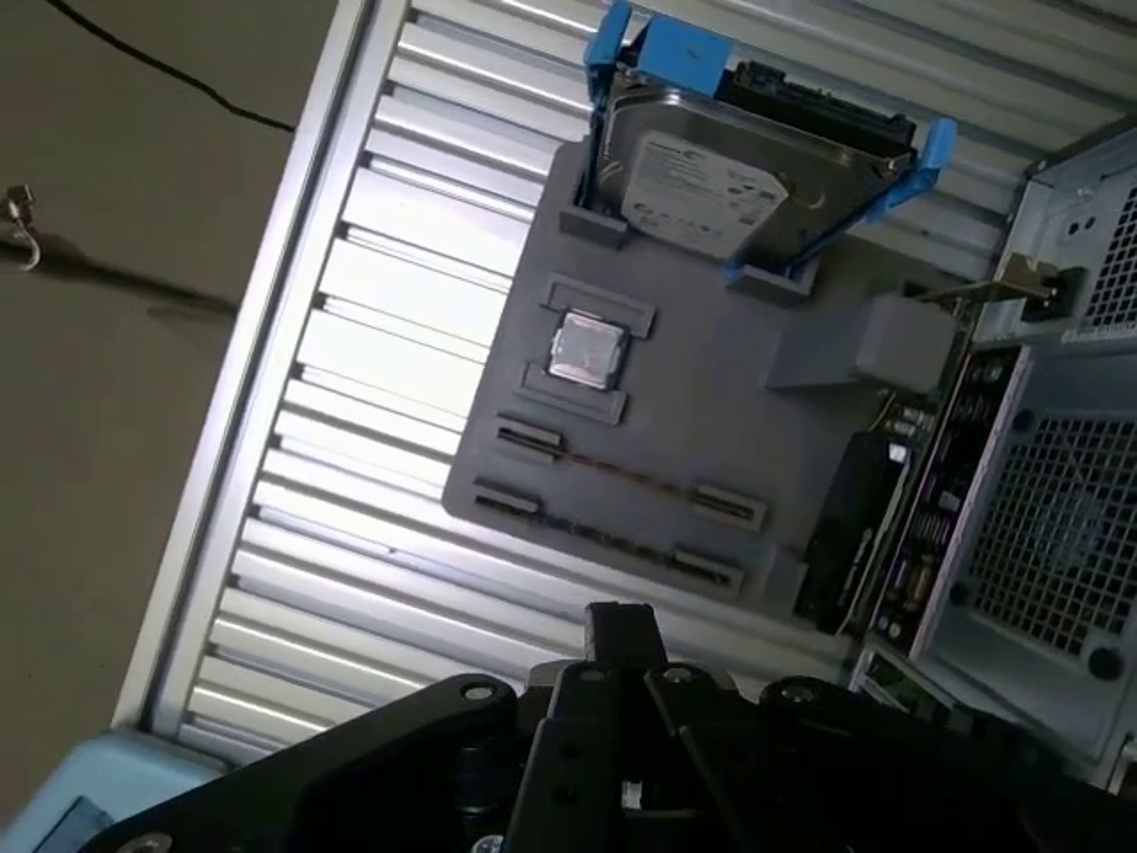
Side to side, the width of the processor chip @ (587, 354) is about 3.6 cm.
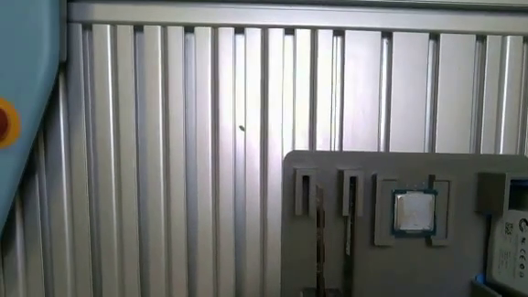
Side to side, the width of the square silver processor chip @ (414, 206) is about 3.2 cm.
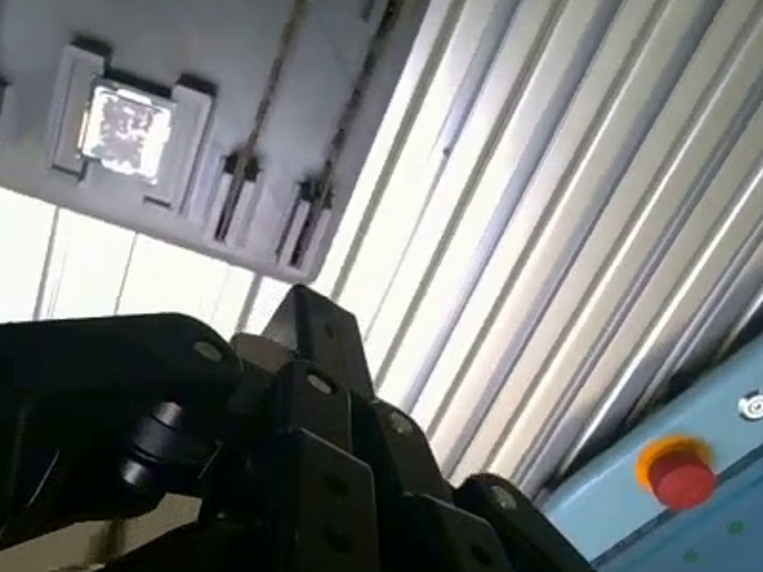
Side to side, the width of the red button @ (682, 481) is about 2.8 cm.
